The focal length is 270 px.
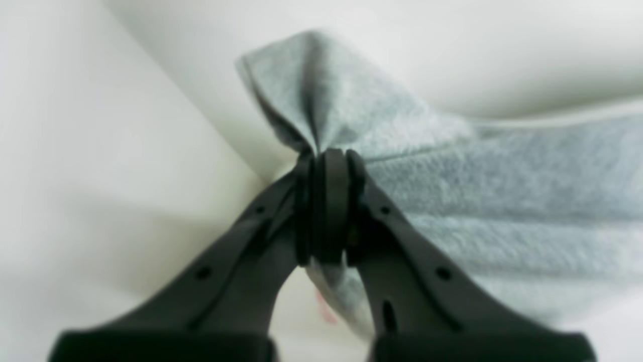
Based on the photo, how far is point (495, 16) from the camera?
332mm

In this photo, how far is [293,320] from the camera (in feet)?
1.570

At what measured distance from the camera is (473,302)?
0.055 meters

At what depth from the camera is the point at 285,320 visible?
48.4cm
